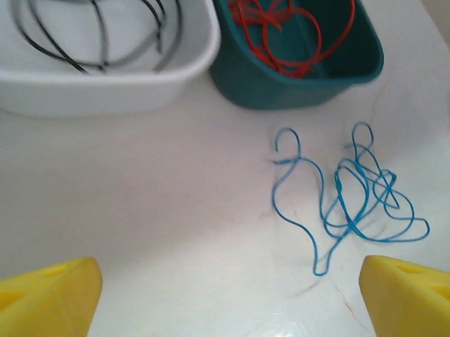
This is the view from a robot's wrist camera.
Centering the claw on the white plastic tray seen at (39, 86) means moving it 10 cm to the left and 5 cm up.
Lining up the fingers on the dark teal plastic tray seen at (246, 81) means moving them 1 cm to the right and 4 cm up.
